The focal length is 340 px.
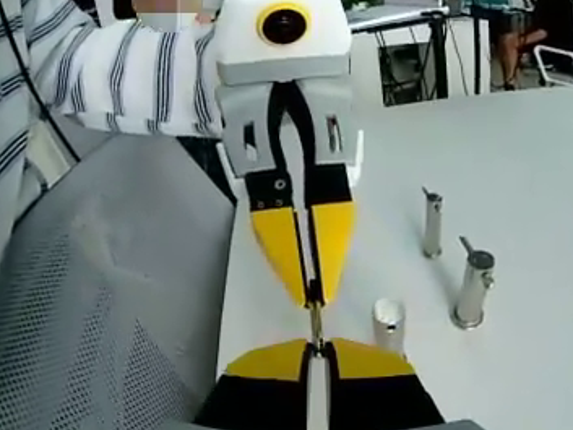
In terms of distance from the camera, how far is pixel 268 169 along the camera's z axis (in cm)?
17.1

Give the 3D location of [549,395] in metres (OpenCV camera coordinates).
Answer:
(0.175, 0.128, 0.158)

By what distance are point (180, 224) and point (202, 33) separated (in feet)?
0.662

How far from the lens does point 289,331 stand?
0.879 ft

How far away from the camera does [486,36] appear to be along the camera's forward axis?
164.1 cm

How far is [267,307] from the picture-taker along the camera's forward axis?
295mm

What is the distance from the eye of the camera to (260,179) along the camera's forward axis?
0.168 meters

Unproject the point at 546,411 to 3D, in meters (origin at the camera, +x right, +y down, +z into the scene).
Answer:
(0.168, 0.135, 0.150)

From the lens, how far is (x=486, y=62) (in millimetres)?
1738

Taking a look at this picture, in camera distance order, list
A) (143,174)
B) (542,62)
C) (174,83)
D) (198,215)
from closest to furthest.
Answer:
(174,83) → (143,174) → (198,215) → (542,62)

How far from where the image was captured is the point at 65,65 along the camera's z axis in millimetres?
253

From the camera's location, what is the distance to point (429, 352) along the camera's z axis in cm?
22.1

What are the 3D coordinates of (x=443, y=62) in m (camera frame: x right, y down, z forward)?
(0.431, -0.414, 0.806)

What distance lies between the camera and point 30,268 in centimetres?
20.0

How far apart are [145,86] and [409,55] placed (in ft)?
8.067

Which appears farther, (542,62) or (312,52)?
(542,62)

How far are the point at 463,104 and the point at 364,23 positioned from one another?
0.824 feet

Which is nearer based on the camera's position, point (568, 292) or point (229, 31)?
point (229, 31)

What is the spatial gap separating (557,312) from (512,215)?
134 mm

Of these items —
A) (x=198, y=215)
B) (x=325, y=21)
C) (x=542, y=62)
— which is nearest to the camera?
(x=325, y=21)

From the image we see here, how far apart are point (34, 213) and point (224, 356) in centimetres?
19.3

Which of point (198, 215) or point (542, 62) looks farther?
point (542, 62)

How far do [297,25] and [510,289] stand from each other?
0.845 ft
